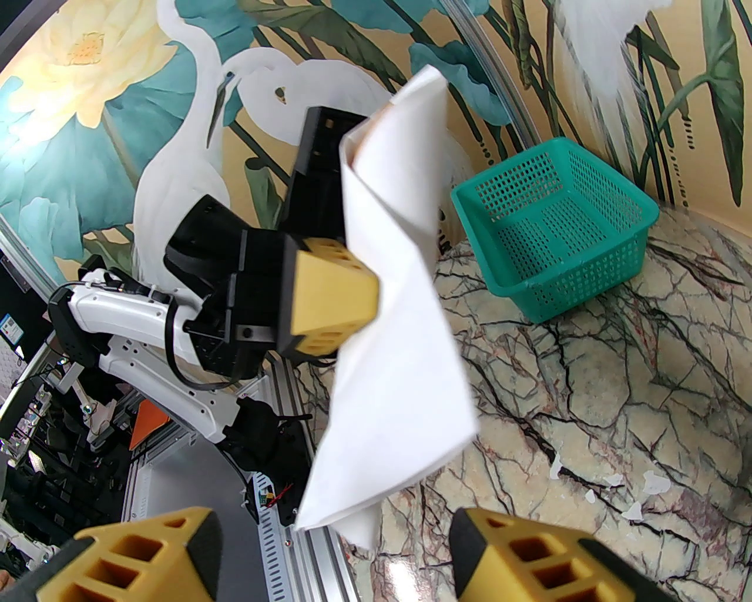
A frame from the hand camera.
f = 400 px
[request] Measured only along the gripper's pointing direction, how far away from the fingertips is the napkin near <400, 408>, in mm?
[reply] 32 mm.
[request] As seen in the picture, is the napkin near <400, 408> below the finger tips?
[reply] No.
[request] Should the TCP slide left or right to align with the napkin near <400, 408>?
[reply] Right.
